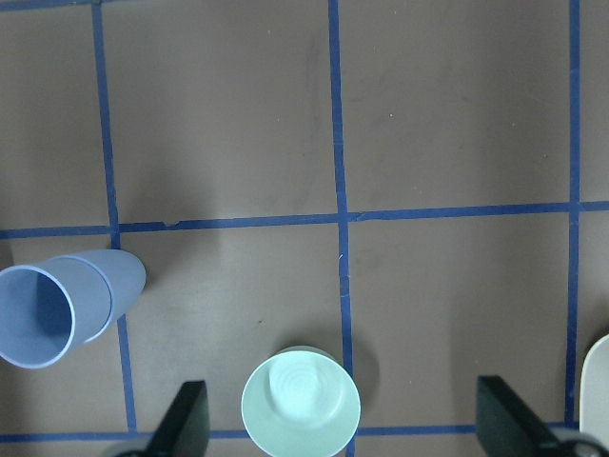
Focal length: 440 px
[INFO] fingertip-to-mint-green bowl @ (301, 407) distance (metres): 0.355
